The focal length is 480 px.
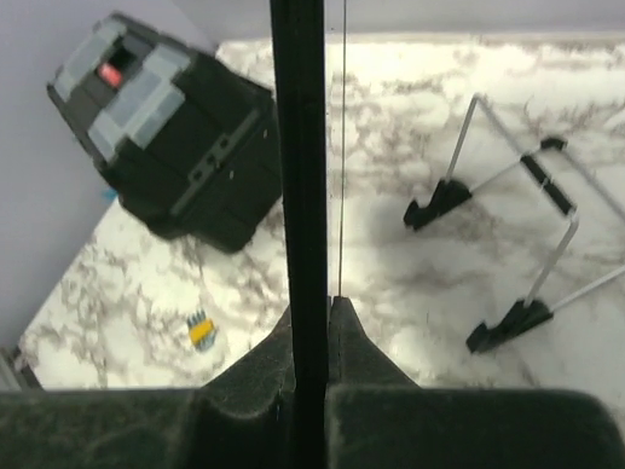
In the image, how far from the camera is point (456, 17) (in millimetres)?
595

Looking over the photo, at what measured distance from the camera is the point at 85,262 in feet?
2.915

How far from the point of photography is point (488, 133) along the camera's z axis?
19.81 inches

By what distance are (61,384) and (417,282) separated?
59.8 centimetres

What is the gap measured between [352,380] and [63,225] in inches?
38.72

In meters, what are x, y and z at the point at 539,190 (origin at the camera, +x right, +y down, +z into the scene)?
(0.217, -0.042, 0.438)

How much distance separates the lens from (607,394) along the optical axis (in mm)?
331

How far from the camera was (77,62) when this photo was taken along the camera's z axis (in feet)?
2.457

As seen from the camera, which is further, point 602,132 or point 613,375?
point 602,132

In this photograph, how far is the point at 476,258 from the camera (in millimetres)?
444

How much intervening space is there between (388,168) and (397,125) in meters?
0.066

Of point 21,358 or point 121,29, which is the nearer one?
point 121,29

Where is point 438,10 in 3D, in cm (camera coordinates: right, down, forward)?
(16.2, -28.9, 60.3)

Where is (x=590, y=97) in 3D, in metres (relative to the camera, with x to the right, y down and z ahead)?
(0.276, -0.137, 0.453)

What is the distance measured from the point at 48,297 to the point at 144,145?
548 mm

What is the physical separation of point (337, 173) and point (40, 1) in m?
0.615

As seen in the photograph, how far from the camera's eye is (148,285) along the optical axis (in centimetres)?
73.8

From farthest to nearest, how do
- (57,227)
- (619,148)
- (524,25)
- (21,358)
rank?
(57,227)
(21,358)
(524,25)
(619,148)

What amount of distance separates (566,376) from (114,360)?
598 millimetres

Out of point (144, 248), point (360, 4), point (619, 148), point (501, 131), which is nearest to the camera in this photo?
point (619, 148)

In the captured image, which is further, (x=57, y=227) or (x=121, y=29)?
(x=57, y=227)

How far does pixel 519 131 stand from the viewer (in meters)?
0.483

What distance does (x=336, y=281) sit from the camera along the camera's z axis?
1.741 feet
